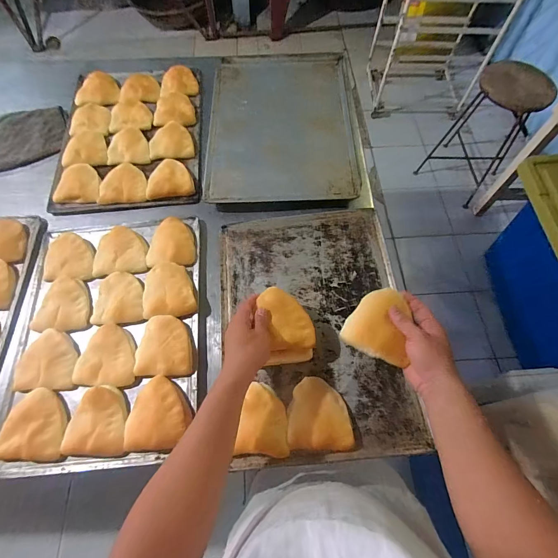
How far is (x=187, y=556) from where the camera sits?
1.046 feet

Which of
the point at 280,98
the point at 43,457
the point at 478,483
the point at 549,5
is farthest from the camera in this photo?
the point at 549,5

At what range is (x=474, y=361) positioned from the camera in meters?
1.44

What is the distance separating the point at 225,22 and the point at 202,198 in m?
2.32

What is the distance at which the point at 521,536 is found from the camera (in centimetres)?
32.5

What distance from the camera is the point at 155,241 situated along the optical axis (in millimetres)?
644

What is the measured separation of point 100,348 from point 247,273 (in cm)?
29.3

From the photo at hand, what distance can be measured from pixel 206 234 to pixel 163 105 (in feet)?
1.27

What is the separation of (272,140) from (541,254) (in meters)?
0.97

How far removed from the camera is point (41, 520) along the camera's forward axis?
1.12 meters

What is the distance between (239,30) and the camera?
88.64 inches

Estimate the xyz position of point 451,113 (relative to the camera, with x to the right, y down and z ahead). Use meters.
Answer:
(0.986, -0.949, 1.870)

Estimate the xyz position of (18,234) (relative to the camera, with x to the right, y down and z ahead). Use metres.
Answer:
(-0.536, -0.091, 0.672)

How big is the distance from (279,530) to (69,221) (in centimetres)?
70.7

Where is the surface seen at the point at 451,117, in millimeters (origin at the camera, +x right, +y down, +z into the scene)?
(988, -928, 1873)

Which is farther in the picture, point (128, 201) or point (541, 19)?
point (541, 19)

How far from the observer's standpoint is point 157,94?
0.84 meters

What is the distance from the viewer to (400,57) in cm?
204.8

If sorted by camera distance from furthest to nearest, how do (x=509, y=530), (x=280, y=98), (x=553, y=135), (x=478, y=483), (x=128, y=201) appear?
1. (x=553, y=135)
2. (x=280, y=98)
3. (x=128, y=201)
4. (x=478, y=483)
5. (x=509, y=530)

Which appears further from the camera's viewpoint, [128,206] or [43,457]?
[128,206]

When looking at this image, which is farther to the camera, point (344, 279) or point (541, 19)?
point (541, 19)

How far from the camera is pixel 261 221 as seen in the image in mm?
686

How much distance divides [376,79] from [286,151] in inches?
66.46
